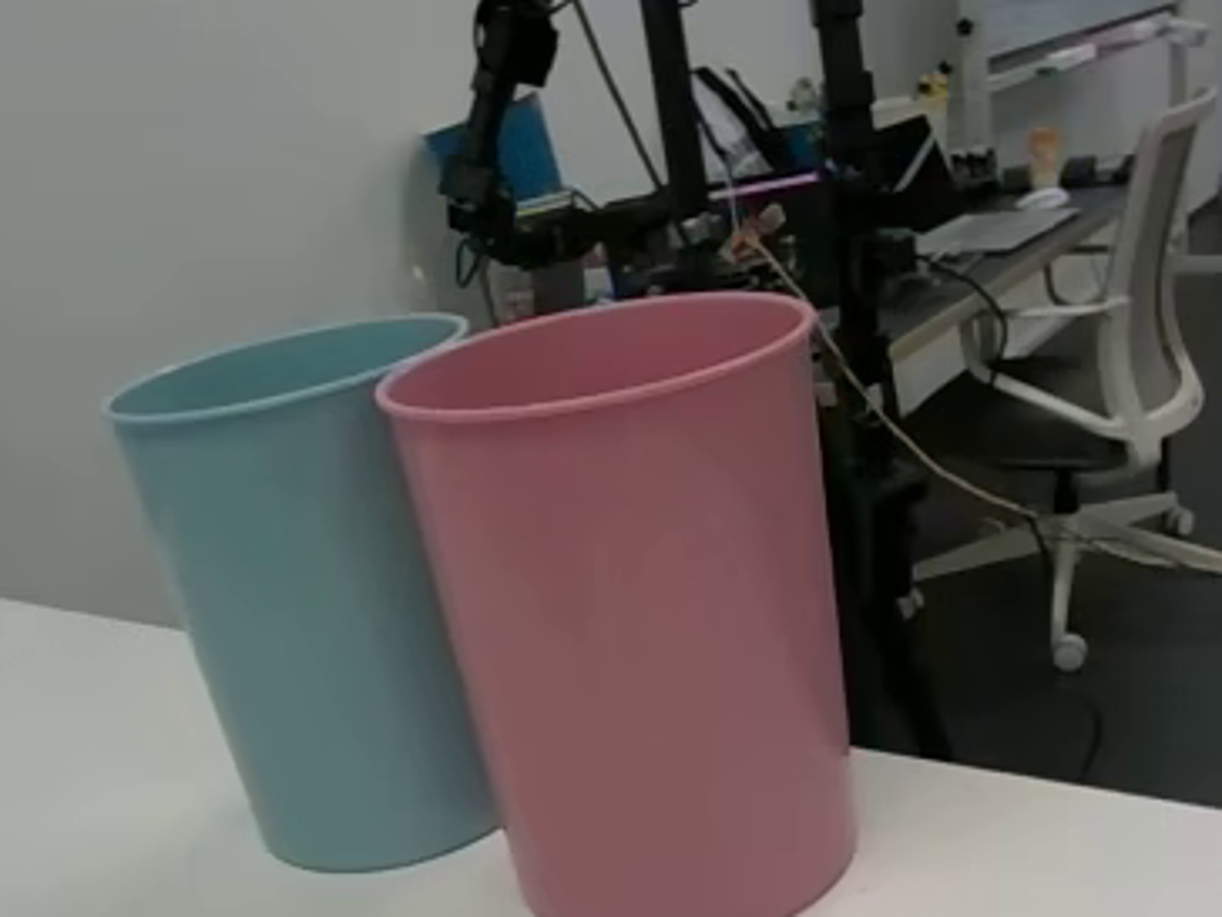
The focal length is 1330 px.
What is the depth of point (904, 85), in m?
3.44
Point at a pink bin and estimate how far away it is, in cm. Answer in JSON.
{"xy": [632, 565], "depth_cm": 44.2}
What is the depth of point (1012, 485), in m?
2.82
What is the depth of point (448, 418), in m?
0.43
